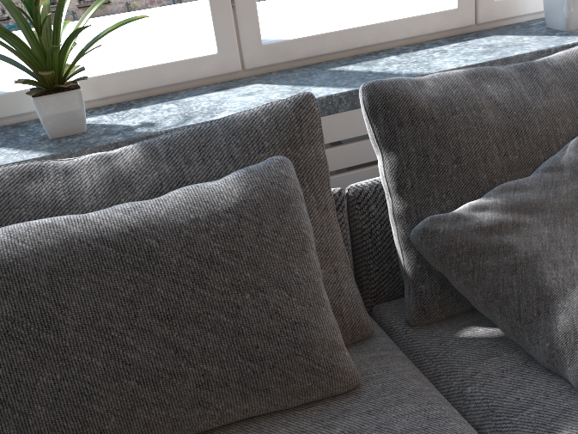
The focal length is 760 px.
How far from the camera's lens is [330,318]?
52.4 inches

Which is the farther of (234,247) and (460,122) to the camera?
(460,122)

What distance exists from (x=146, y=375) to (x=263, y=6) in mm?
50450

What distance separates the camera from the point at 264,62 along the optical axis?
2.02m

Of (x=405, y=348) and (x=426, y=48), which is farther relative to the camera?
(x=426, y=48)

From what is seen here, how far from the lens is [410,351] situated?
1.52 m

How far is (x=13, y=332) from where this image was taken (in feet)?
3.87

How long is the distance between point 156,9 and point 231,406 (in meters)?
54.1

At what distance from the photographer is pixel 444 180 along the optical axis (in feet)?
4.97

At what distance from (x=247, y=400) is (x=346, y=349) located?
21 cm

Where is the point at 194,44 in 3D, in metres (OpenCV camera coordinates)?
(-5.64, -10.29, 47.41)

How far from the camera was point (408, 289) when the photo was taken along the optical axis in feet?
5.08

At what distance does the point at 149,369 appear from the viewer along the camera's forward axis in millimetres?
1218

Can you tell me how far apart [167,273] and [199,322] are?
10 centimetres

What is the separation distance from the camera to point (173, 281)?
1.25 m

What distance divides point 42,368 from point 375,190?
30.6 inches

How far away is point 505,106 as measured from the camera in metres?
1.56

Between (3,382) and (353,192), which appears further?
(353,192)

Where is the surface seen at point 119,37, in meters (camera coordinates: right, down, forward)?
(-10.59, -11.17, 49.83)

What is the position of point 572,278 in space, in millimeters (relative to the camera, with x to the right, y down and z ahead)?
(511, 110, 1345)

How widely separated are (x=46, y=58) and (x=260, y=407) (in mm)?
902

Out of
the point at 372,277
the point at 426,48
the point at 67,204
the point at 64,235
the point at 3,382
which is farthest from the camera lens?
the point at 426,48

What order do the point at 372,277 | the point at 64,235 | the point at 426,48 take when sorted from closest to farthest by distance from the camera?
the point at 64,235, the point at 372,277, the point at 426,48
